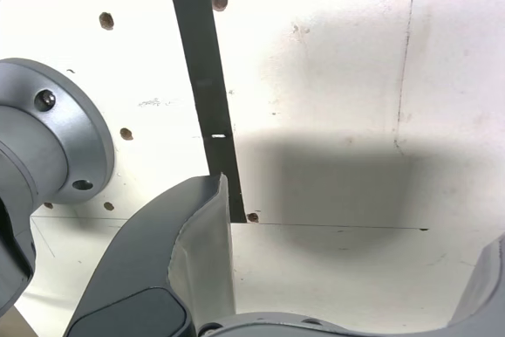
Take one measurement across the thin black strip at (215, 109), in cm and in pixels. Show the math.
Actual size ≈ 1.9 cm
Endpoints: (198, 113), (228, 107)
Size in the image = √((228 - 198)² + (113 - 107)²) = 31 px
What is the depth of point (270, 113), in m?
0.195
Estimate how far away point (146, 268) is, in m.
0.080
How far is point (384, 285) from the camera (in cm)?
25.5
